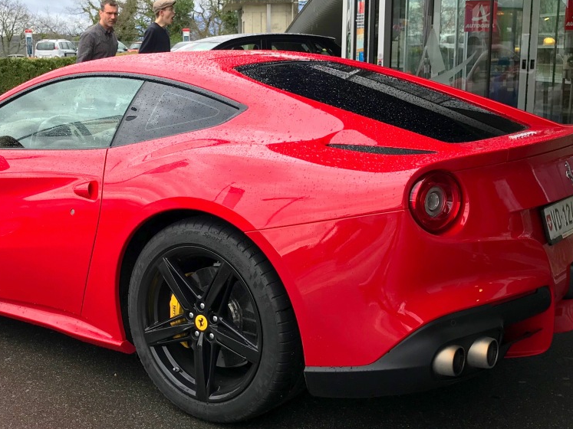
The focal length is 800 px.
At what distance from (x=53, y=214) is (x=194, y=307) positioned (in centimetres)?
81

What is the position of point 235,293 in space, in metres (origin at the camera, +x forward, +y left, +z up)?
(2.91, 0.19, -0.29)

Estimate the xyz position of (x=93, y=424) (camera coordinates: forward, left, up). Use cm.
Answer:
(301, 74, -80)

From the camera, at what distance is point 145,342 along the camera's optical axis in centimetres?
309

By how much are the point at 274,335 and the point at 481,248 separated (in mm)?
727

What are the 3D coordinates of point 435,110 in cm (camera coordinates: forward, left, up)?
(319, -58, 41)

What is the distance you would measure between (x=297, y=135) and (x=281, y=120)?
0.11m

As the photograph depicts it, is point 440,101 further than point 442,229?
Yes

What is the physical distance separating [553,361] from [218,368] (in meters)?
1.60

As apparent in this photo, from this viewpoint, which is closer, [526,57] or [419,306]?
[419,306]

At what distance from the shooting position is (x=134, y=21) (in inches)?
2170

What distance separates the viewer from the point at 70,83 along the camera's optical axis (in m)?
3.58

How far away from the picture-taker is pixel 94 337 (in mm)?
3258

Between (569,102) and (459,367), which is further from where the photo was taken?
(569,102)

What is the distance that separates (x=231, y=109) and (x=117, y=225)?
0.63m

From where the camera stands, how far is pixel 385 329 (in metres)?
2.52

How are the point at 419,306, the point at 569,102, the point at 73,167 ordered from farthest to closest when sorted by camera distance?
the point at 569,102, the point at 73,167, the point at 419,306

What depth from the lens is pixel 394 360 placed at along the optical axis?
2516 mm

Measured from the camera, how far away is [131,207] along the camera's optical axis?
3017 millimetres

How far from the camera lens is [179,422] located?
304 cm

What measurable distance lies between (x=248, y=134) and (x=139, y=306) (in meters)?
0.80

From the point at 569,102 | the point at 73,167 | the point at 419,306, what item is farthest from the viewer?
the point at 569,102

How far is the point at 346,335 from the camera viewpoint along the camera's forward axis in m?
2.58
